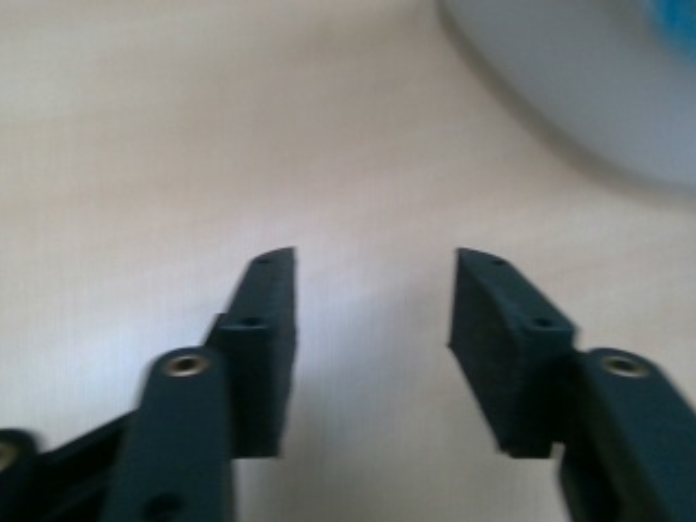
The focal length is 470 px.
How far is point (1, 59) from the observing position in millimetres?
176

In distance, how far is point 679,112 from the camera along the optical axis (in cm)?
14.2

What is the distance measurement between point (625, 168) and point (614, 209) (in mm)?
21

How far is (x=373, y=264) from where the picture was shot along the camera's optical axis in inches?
5.46

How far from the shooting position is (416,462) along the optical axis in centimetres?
11.1

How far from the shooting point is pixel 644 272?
5.64 inches

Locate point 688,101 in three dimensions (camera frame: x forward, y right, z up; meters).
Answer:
(0.138, 0.098, 0.046)

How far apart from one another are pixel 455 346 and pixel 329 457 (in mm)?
41

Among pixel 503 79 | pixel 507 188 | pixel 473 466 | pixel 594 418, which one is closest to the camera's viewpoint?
pixel 594 418

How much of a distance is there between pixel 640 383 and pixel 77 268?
13.5 centimetres

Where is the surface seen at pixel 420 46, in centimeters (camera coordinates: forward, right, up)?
(19.6, 3.0, 8.9)

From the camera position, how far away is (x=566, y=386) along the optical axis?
0.073 m

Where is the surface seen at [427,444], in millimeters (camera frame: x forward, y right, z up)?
(113, 19, -44)

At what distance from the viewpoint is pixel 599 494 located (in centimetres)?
6.4

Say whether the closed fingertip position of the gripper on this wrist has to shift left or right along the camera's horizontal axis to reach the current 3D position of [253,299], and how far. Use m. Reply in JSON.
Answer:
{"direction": "left", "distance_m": 0.022}

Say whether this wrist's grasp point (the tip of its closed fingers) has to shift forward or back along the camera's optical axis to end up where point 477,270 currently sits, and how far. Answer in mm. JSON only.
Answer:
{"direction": "back", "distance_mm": 24}

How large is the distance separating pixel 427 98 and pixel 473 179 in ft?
0.135

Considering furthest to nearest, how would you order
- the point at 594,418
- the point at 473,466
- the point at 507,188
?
the point at 507,188, the point at 473,466, the point at 594,418

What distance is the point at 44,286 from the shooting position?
128 mm

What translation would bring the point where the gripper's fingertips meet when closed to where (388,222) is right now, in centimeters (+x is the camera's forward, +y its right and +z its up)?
(3.3, 0.7, 1.9)

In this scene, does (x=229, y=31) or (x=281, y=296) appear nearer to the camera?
(x=281, y=296)

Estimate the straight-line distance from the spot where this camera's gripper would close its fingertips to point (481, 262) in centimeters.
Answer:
3.0

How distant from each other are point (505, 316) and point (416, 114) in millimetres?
116

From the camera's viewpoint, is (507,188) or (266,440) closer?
(266,440)

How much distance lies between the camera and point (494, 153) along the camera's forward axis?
0.166m

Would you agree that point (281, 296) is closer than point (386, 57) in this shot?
Yes

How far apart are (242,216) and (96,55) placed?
0.101 meters
